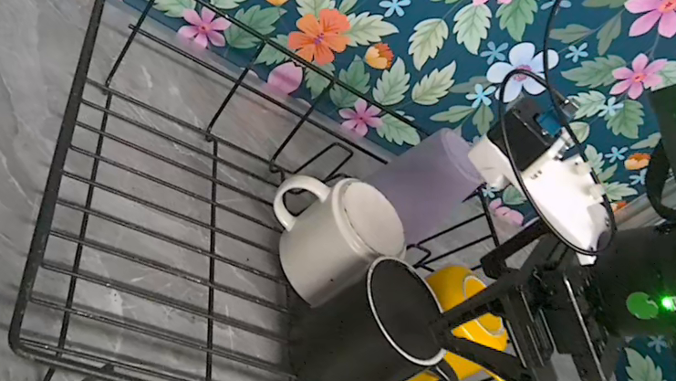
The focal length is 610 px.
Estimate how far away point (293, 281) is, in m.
0.530
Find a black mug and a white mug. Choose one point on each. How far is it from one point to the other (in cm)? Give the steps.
Black mug: pixel (365, 343), depth ≈ 43.4 cm
White mug: pixel (347, 229), depth ≈ 49.4 cm
Offset across the image ≈ 6.5 cm
Depth offset = 49.4 - 43.4 = 6.0 cm
Distance = √(offset across the image² + depth offset²) = √(6.5² + 6.0²) = 8.8 cm
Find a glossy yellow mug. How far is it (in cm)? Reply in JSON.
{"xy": [444, 279], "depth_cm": 51.9}
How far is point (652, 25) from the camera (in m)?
0.745
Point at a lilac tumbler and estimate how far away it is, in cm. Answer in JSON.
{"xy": [431, 176], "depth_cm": 57.8}
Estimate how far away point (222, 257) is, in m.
0.532
